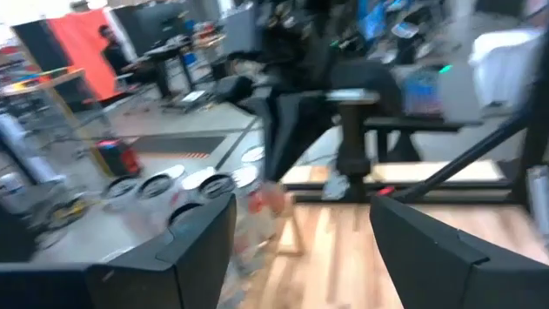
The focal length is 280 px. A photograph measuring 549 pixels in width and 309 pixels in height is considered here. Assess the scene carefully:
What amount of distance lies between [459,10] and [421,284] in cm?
597.9

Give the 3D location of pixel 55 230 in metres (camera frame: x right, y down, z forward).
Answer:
(-1.883, 0.650, 2.414)

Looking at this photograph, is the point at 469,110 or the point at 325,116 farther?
the point at 469,110

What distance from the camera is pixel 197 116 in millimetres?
4054

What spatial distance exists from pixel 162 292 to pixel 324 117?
21.5 centimetres

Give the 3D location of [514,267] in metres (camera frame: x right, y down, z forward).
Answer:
(0.048, 0.022, 0.054)

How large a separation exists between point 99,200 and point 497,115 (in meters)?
3.783

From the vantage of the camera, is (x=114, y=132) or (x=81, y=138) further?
(x=114, y=132)

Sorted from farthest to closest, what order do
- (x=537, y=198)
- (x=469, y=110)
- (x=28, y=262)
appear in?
(x=28, y=262) → (x=469, y=110) → (x=537, y=198)

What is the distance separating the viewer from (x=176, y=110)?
174.75 inches

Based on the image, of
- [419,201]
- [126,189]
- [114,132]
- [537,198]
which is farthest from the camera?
[114,132]

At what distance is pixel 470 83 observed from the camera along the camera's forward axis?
3.583ft

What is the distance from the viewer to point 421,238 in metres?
0.071

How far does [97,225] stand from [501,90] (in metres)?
3.786

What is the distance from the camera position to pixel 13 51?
4237 mm

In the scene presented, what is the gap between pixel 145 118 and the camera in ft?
14.466

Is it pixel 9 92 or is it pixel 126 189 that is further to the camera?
pixel 9 92

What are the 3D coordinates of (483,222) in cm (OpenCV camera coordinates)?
(46.4, 15.1, 61.2)

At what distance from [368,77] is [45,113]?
4706 mm

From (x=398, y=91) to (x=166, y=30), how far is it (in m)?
4.191

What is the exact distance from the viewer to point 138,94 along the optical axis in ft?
17.837

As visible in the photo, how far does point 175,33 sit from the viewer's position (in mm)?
3878

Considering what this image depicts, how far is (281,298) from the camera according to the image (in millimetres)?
565
